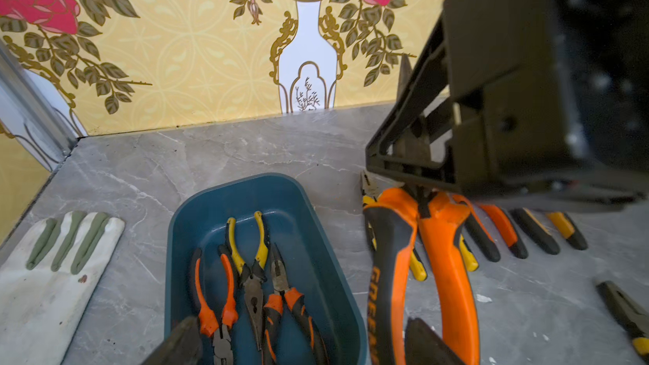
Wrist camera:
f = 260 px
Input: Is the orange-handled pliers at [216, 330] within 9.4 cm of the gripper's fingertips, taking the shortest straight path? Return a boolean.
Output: False
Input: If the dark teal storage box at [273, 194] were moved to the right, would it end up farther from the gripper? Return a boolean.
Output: False
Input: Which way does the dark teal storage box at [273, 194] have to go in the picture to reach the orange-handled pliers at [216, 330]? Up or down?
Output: Down.
